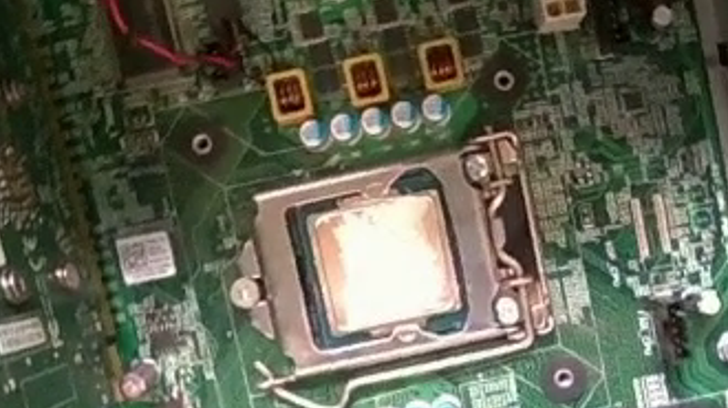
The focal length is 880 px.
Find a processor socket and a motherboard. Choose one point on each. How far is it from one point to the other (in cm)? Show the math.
Processor socket: at (395, 272), depth ≈ 21.1 cm
Motherboard: at (268, 212), depth ≈ 20.9 cm
Gap across the image ≈ 3.4 cm
Depth gap = 21.1 − 20.9 = 0.2 cm
Distance = √(gap across the image² + depth gap²) = √(3.4² + 0.2²) = 3.4 cm
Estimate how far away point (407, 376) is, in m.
0.215
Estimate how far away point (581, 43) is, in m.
0.213
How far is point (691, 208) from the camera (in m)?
0.217
